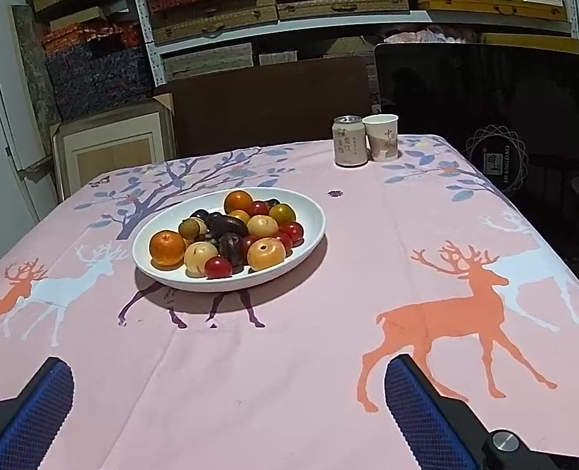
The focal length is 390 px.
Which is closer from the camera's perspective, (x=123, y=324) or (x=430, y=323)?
(x=430, y=323)

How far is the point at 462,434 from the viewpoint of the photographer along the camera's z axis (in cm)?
7.7

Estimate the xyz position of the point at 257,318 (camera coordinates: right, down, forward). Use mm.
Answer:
(-32, 86, 398)

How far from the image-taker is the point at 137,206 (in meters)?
0.71

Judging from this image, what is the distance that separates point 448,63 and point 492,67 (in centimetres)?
19.4

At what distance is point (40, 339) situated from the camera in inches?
15.05

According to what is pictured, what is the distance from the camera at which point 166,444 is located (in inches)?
10.48

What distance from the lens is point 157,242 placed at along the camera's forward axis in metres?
0.47

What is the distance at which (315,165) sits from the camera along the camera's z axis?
78.4 cm

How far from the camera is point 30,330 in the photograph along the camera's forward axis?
397 millimetres

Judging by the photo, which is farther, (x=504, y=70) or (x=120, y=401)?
(x=504, y=70)

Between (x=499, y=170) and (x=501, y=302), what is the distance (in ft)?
4.34

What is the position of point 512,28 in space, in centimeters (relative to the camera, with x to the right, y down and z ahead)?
(100.6, -89.3, 133.0)

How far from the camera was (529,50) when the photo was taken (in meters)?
1.24

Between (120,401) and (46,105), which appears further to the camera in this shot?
(46,105)

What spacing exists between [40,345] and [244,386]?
0.828 ft

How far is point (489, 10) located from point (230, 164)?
1285 mm

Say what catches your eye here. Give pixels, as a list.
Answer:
- white plate [311, 231]
